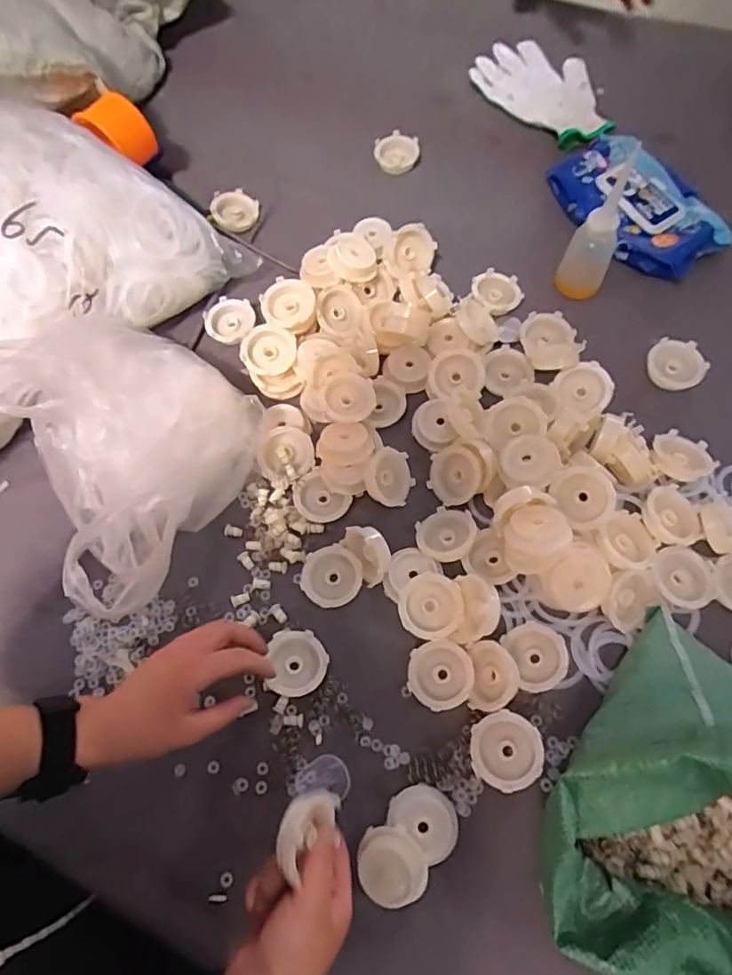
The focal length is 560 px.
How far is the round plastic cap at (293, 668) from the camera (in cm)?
47.4
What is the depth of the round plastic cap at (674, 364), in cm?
56.4
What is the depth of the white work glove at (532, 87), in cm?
72.6
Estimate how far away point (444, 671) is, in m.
0.458
